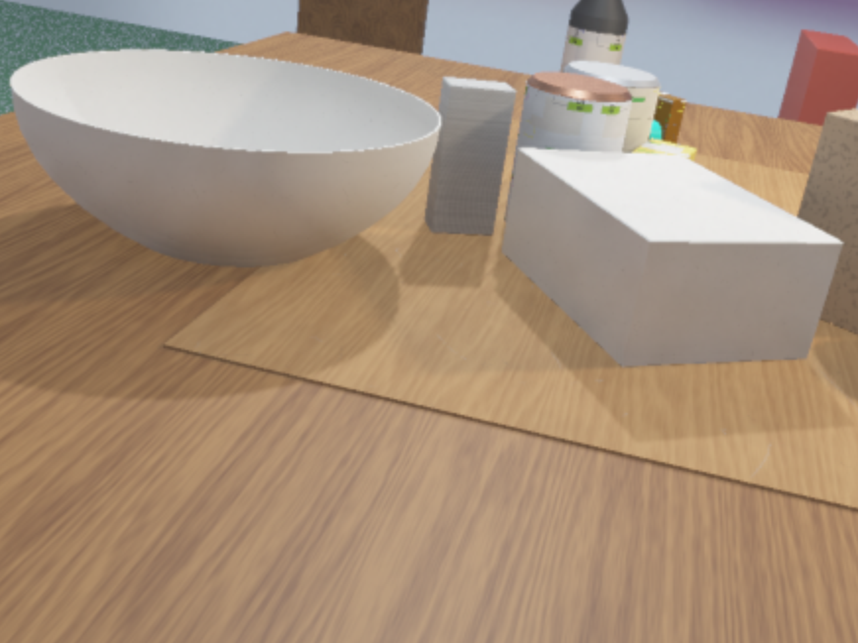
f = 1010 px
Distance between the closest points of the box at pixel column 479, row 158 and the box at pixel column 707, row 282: 3 cm
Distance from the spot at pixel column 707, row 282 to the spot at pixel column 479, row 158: 21 cm
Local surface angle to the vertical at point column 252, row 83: 13°
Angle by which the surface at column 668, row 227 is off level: 0°
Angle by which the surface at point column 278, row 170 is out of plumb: 6°
